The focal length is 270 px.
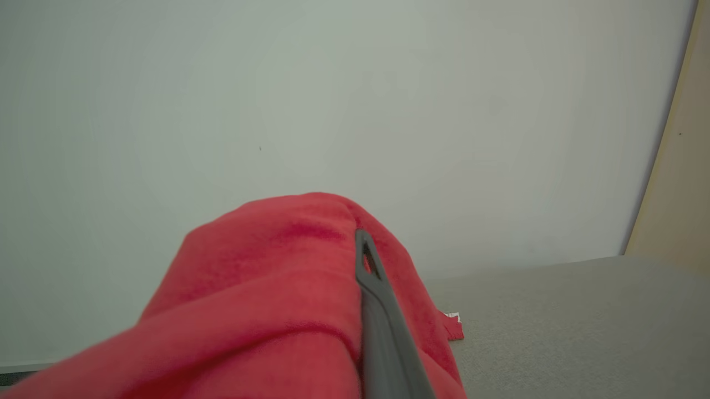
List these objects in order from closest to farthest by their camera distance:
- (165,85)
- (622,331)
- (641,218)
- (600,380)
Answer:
(600,380) < (622,331) < (165,85) < (641,218)

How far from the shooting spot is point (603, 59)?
71.3cm

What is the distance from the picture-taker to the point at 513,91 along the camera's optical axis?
692 mm

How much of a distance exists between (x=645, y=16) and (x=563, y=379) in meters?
1.036

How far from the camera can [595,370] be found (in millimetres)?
313

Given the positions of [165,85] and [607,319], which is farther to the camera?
[165,85]

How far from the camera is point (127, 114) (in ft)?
1.763

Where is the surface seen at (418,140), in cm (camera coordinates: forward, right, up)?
(68.6, 16.3, 20.3)

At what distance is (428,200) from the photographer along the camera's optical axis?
0.742m

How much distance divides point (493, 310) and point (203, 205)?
0.631 meters

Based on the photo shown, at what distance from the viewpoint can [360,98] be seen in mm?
631

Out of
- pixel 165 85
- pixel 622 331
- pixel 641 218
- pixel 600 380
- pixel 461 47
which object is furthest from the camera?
pixel 641 218

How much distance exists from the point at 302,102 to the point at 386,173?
0.261m

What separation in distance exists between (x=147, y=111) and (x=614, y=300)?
0.943m

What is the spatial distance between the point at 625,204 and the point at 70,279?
1.612 m

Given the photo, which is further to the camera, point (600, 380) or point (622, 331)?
point (622, 331)

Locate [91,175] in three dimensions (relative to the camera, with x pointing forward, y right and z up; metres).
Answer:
(0.551, -0.551, 0.095)

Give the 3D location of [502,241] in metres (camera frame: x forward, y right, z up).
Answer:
(0.822, 0.453, -0.064)

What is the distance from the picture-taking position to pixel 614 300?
439 mm

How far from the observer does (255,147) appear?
615mm

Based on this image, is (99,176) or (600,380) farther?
(99,176)

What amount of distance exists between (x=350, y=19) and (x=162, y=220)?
2.009 feet

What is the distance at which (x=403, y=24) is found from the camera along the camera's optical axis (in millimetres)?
604
